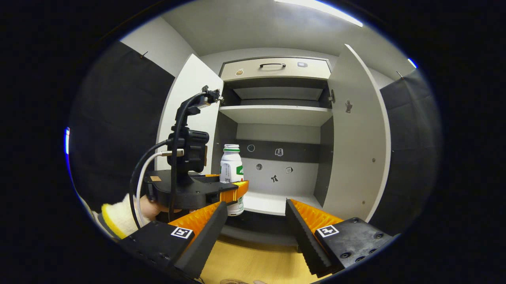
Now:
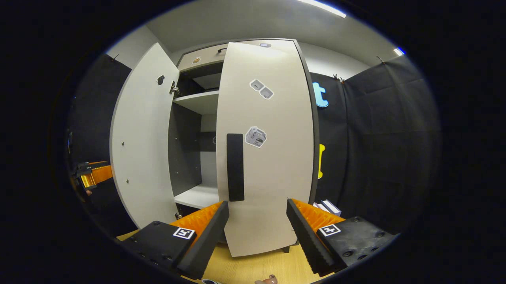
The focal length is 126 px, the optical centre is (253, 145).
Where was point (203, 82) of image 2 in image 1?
[241, 93]
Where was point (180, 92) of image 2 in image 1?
[224, 101]
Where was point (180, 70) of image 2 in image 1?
[224, 80]
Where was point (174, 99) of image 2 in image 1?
[220, 108]
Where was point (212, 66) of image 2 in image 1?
[256, 80]
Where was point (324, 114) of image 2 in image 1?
hidden
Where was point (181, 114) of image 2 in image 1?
[223, 122]
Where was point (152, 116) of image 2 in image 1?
[200, 122]
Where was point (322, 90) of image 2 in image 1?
hidden
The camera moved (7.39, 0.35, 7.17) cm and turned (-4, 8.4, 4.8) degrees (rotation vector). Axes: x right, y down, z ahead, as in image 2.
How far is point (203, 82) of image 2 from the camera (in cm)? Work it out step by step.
Match in image 1: (241, 93)
Lens distortion: too large to triangulate
Estimated depth ≈ 54.8 cm
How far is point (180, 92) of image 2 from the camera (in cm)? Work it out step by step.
Match in image 1: (224, 101)
Lens distortion: too large to triangulate
Estimated depth ≈ 42.9 cm
